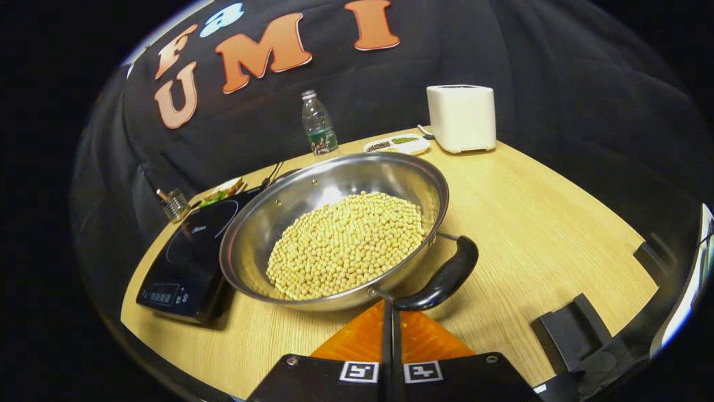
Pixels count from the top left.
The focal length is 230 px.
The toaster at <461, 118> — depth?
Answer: 14.4 inches.
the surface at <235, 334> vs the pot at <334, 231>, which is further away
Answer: The pot at <334, 231>.
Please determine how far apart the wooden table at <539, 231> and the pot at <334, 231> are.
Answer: 9.9 inches.
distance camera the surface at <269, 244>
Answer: 10.7 inches.
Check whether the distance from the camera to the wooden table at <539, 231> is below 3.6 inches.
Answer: No.
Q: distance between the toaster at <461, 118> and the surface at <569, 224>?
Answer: 11.6 inches.
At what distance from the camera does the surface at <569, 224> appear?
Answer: 6.7 inches.
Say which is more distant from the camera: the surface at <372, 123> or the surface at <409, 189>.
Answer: The surface at <372, 123>.
